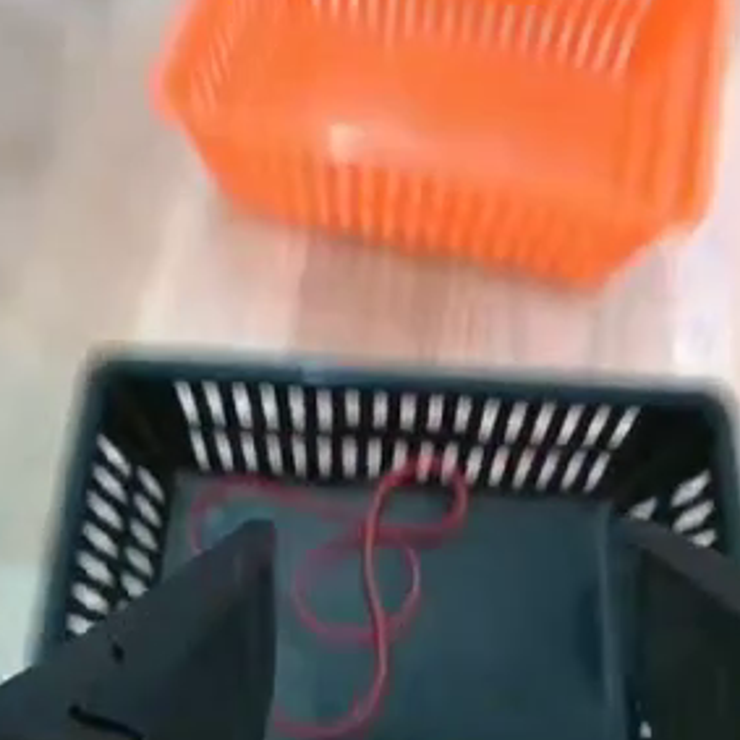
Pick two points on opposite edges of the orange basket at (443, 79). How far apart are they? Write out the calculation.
Real size ≈ 15.2 cm
Opposite edges: (167, 58), (714, 112)
Size in pixels = √((714 - 167)² + (112 - 58)²) = 550 px
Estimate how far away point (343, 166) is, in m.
0.234
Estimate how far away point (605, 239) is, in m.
0.236
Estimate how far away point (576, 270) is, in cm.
26.3
